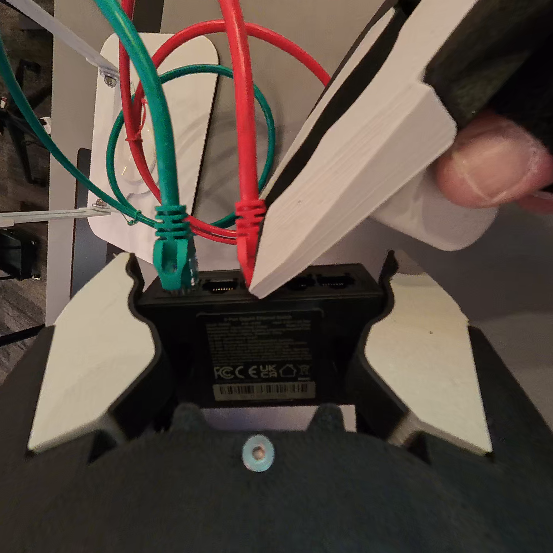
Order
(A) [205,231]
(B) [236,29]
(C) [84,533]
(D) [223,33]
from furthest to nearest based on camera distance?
(D) [223,33] → (A) [205,231] → (B) [236,29] → (C) [84,533]

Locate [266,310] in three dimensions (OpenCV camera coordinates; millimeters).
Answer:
(-4, 11, 91)

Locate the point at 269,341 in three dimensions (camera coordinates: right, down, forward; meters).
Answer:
(-0.003, 0.023, 0.096)

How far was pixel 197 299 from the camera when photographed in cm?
9.0

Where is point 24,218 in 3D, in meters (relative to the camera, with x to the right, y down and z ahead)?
(-0.198, -0.046, 0.197)

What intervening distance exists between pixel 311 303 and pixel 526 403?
0.179 ft

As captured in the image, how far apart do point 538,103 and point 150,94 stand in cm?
9.3

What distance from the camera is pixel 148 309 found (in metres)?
0.09

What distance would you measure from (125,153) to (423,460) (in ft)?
1.13

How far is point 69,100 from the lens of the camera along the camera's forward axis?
315mm

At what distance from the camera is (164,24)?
0.24m

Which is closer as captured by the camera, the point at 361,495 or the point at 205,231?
the point at 361,495

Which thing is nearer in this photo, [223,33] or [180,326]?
[180,326]

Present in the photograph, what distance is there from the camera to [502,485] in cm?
5.2

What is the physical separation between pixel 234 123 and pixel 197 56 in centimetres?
7.1

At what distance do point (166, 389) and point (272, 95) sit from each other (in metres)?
0.23

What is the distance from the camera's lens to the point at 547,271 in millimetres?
174

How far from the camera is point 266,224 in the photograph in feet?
0.26

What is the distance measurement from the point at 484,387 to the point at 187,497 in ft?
0.23

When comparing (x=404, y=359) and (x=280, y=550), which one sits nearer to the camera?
(x=280, y=550)

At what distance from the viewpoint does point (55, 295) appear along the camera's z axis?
1.318 feet

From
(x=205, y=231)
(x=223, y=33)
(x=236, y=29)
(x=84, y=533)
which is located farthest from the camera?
(x=223, y=33)

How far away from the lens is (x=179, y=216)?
0.280 ft
